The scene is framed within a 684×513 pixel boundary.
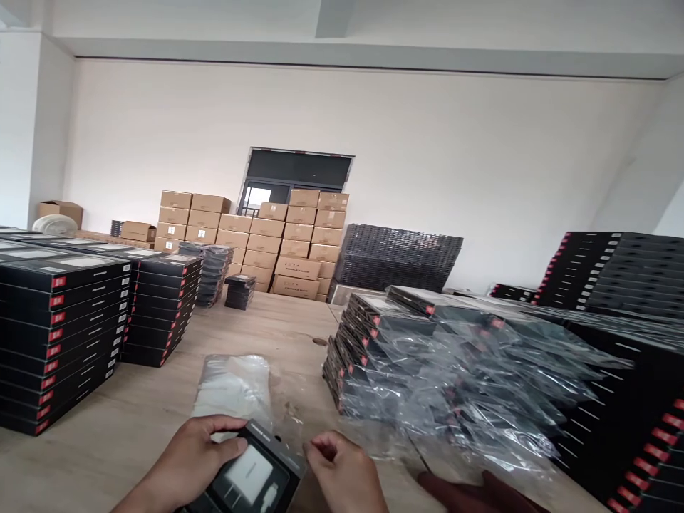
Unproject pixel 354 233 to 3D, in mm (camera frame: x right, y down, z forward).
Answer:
(112, -334, 2686)

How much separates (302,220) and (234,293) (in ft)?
5.070

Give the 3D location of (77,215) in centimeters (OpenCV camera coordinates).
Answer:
(-344.2, -74.2, 201.2)

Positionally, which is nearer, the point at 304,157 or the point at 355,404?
the point at 355,404

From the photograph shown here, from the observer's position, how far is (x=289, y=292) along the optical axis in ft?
6.992

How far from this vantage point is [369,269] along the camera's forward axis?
2.616 meters

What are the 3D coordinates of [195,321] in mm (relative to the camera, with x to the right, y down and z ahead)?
(-499, 315, 701)

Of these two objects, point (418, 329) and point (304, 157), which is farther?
point (304, 157)

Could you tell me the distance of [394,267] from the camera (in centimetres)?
274.5

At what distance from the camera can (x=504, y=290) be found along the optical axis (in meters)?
1.409

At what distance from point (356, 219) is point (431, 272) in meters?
1.022

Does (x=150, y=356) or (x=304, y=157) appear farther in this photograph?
(x=304, y=157)

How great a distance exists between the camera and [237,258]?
7.364ft

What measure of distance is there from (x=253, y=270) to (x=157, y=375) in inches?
80.79

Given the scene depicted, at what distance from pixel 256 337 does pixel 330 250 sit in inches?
70.90

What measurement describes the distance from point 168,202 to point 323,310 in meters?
2.346

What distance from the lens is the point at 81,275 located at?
0.726 ft

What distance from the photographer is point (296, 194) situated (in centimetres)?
214.8

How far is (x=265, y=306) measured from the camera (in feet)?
3.353

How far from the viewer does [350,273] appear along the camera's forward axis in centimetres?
260.3

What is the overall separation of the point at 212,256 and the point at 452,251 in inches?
106.64
